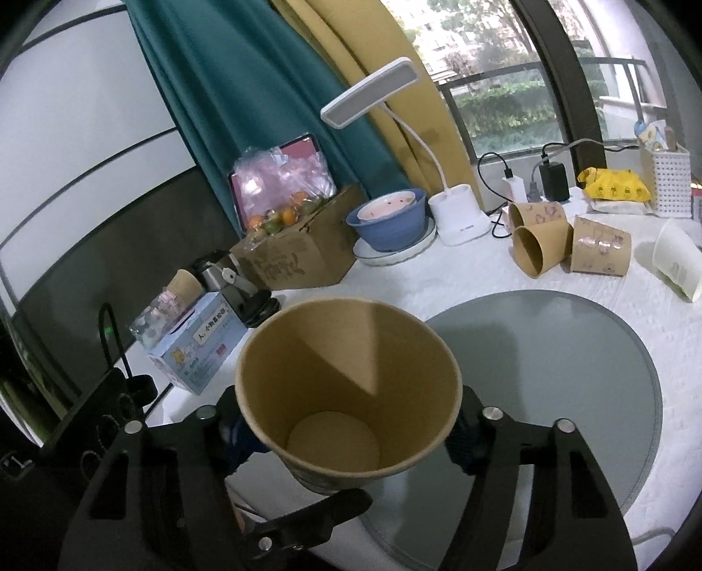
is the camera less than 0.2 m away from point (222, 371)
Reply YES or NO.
NO
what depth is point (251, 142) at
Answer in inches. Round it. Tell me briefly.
In camera coordinates, point (251, 142) has a depth of 24 in.
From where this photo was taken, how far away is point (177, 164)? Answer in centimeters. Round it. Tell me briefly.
From where the picture was taken, point (177, 164) is about 51 cm away.
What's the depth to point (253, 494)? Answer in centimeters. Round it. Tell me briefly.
From the lens, point (253, 494) is about 21 cm away.
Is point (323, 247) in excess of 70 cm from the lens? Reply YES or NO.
NO
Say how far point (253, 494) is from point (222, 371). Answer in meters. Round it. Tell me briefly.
Straight-line distance, point (253, 494) to point (222, 371): 0.27 m.
